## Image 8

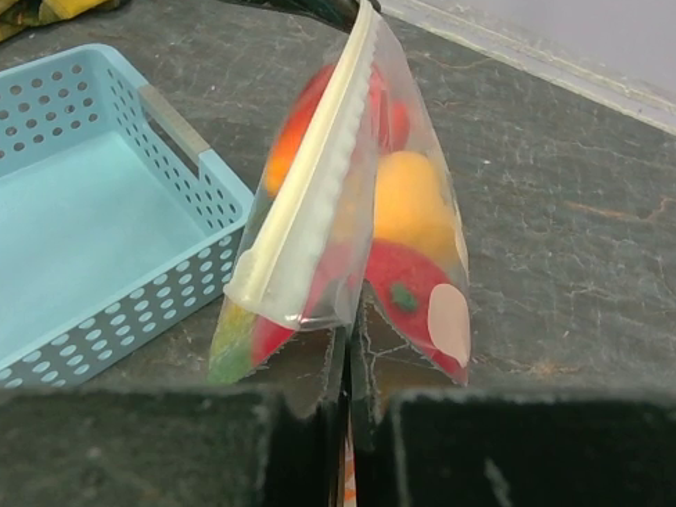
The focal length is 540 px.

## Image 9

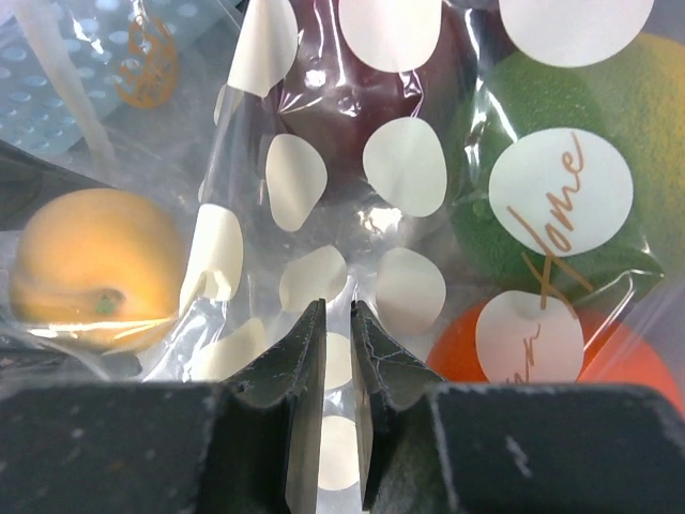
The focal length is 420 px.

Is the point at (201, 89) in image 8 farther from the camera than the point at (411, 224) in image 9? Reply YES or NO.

YES

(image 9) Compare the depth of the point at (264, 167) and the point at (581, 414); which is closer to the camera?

the point at (581, 414)

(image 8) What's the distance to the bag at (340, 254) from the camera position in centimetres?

approximately 11.8 centimeters

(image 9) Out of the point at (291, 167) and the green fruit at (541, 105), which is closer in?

the green fruit at (541, 105)

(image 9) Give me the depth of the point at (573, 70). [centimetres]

approximately 8.5 centimeters

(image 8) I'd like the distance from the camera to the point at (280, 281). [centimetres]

approximately 9.8 centimeters

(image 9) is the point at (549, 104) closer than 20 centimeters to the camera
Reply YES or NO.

YES

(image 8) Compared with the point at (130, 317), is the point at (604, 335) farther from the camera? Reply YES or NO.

YES

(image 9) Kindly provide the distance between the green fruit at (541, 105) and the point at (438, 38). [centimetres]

approximately 2.9 centimeters

